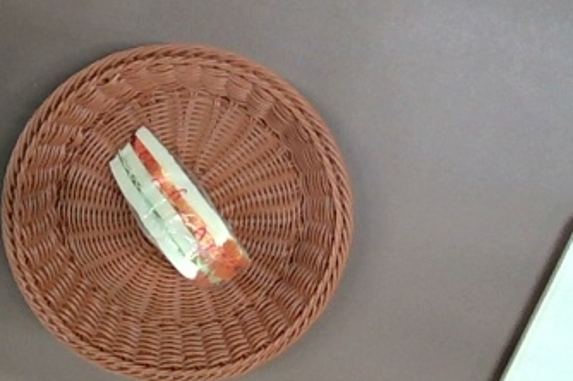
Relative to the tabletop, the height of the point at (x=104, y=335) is 1.7 inches.
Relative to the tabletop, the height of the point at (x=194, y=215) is 4.3 inches.
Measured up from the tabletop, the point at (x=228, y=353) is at 1.8 inches.
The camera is 23.4 inches above the tabletop.
